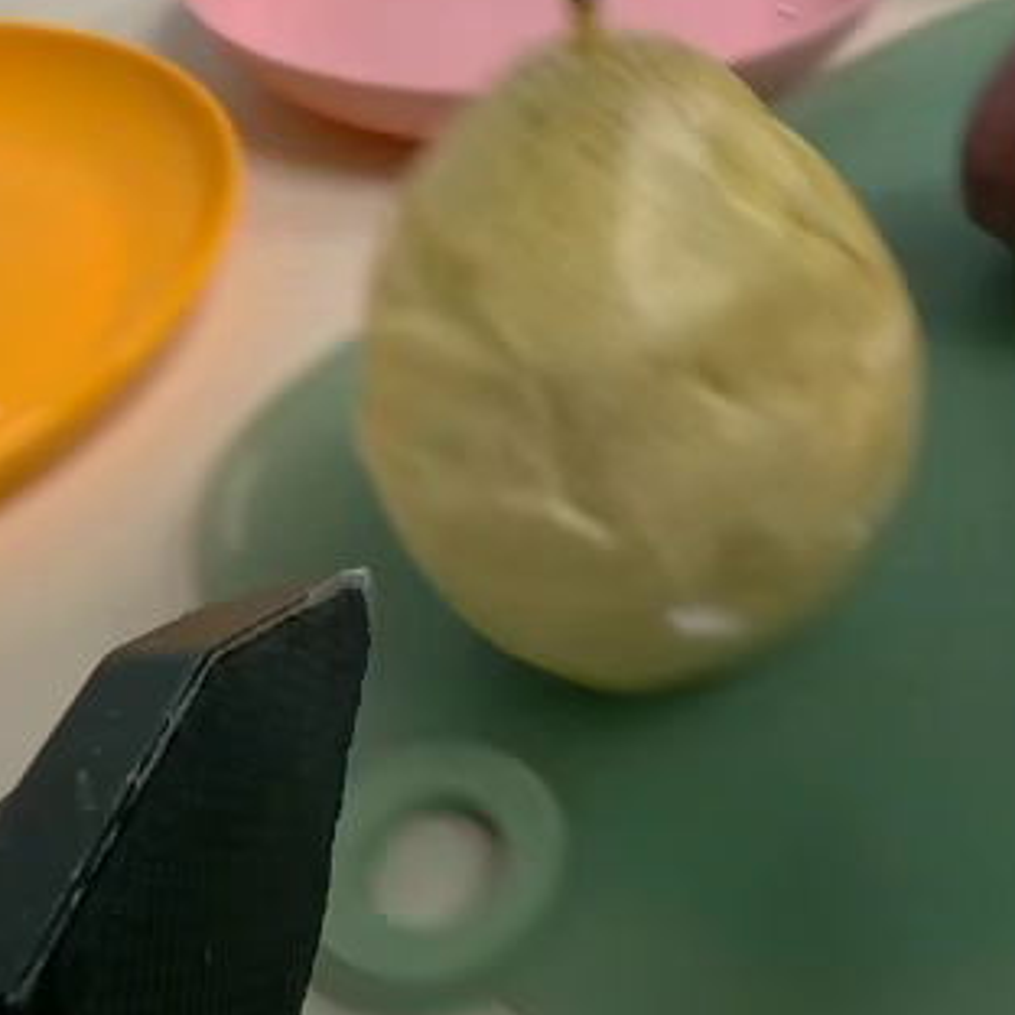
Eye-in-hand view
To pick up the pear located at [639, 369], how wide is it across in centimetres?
7.4 centimeters.
